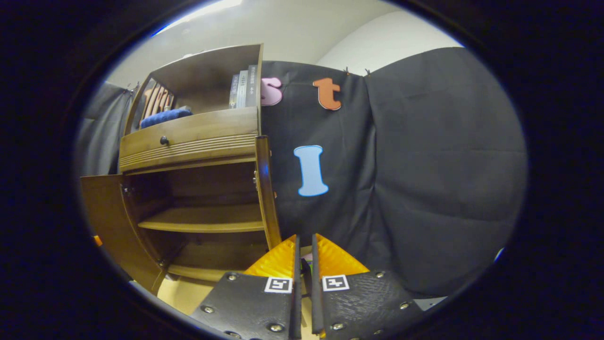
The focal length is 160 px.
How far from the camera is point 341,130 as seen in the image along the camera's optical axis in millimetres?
851

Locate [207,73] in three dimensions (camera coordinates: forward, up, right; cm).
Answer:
(48.6, 57.9, -48.5)

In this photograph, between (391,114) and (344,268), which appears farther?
(391,114)

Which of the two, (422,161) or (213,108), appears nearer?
(422,161)

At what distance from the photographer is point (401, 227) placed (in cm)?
67.2

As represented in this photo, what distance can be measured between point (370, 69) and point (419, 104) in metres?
0.636

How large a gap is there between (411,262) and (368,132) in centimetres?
98.4

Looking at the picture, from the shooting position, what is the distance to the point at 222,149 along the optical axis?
1.081 feet

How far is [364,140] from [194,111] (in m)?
1.043

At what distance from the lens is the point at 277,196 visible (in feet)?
2.523

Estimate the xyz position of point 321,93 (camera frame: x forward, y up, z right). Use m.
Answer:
(0.822, 0.577, 0.118)

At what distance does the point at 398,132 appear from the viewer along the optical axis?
2.268ft

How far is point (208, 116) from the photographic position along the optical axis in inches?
12.77

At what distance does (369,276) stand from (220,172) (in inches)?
28.85

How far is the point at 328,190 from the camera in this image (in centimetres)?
82.9

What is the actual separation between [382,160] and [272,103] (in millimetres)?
745

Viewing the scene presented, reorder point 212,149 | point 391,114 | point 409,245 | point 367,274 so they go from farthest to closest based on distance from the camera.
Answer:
point 391,114 > point 409,245 > point 212,149 > point 367,274

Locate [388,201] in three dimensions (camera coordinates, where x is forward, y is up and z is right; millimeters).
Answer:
(773, -188, 509)

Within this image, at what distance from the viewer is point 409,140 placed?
0.627m

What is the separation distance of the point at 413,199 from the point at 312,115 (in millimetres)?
769

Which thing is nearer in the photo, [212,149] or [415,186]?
[212,149]

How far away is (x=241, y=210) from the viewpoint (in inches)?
21.84

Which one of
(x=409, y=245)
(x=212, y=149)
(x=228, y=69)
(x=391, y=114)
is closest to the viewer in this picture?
(x=212, y=149)
